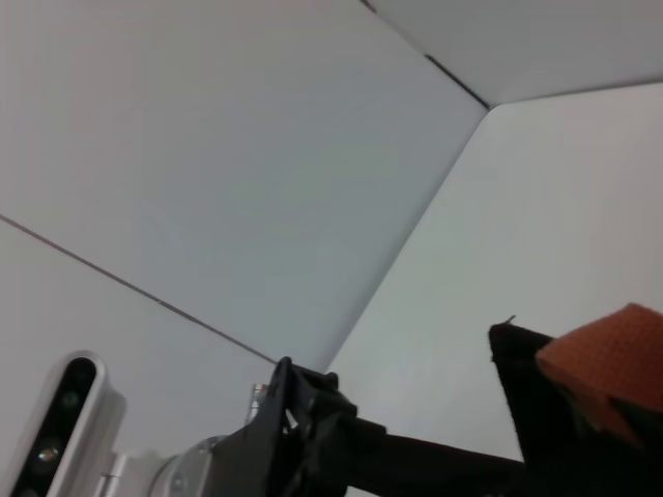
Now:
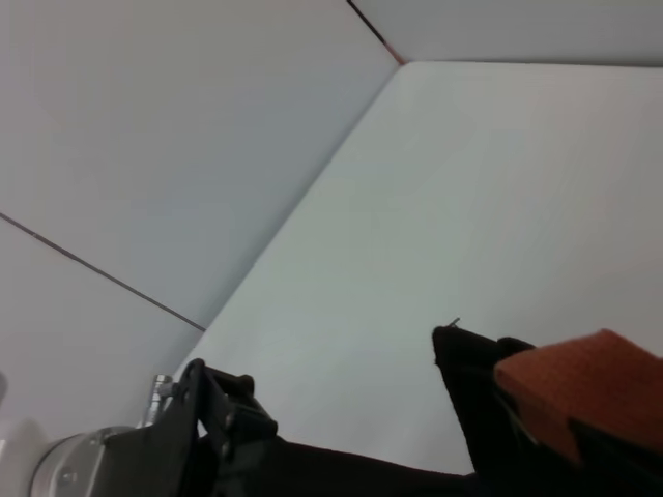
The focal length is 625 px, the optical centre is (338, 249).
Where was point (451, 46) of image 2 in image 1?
[533, 84]
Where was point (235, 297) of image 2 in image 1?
[339, 348]
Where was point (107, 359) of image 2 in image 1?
[224, 413]
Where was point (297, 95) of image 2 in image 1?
[387, 150]
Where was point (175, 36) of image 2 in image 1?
[270, 109]
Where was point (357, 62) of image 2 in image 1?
[444, 113]
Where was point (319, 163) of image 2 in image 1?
[413, 212]
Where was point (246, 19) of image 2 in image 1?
[333, 85]
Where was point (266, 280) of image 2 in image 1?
[367, 328]
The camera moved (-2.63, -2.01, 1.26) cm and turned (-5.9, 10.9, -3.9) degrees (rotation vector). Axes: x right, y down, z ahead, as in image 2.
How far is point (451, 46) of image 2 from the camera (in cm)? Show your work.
Match in image 1: (533, 84)
Lens distortion: small
Without the rotation = (533, 84) rotated by (5.9, -10.9, 3.9) degrees = (425, 31)
Disparity in x = 425 - 451 = -26 px
Pixels from centre = 425 - 338 = 87 px
Depth = (focal length · move right - pixels from centre · move ahead) / disparity = (625 · (-2.63) - 87 · 1.26) / (-26) = (-1643.75 - 109.62) / (-26) = -1753.37 / (-26) = 67.4 cm
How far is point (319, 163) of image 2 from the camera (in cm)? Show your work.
Match in image 1: (413, 212)
Lens distortion: small
Without the rotation = (413, 212) rotated by (5.9, -10.9, 3.9) degrees = (298, 148)
Disparity in x = 298 - 319 = -21 px
Pixels from centre = 298 - 338 = -40 px
Depth = (focal length · move right - pixels from centre · move ahead) / disparity = (625 · (-2.63) - (-40) · 1.26) / (-21) = (-1643.75 - (-50.4)) / (-21) = -1593.35 / (-21) = 75.9 cm
